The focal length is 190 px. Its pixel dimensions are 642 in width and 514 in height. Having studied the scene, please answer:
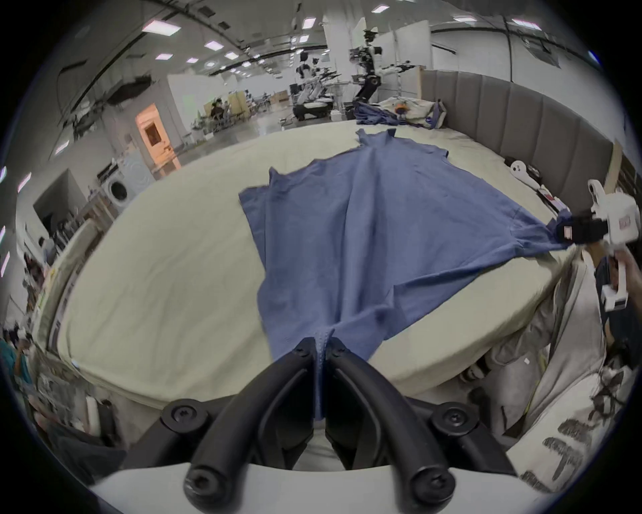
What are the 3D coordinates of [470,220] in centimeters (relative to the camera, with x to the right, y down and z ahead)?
(26.9, -6.7, 27.0)

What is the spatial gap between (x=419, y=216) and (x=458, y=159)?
398mm

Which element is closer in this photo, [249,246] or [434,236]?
[434,236]

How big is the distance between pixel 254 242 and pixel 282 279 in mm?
97

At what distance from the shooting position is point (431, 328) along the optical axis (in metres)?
0.177

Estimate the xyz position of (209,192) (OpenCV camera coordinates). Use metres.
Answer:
(-0.336, -0.195, 0.486)

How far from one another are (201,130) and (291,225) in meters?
6.923

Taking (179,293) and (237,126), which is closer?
(179,293)

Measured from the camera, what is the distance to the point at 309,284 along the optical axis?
23.3 cm

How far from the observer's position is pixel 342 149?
54.5 centimetres

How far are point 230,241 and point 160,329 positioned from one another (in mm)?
192

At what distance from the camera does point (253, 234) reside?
0.313 metres

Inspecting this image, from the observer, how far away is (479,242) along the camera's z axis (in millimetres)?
237

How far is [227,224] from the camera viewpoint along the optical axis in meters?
0.350

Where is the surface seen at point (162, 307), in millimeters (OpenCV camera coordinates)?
(-260, 81, 234)

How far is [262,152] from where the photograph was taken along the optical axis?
664 mm

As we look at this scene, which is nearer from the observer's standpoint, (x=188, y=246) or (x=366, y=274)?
(x=366, y=274)

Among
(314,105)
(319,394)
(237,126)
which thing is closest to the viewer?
(319,394)

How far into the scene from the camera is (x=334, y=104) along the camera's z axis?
3.462 meters

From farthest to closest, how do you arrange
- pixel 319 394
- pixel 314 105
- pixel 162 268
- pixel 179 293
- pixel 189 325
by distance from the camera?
pixel 314 105
pixel 162 268
pixel 179 293
pixel 189 325
pixel 319 394

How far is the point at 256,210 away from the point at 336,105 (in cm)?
445.8

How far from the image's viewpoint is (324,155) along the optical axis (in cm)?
52.2

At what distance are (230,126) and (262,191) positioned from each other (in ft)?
22.527
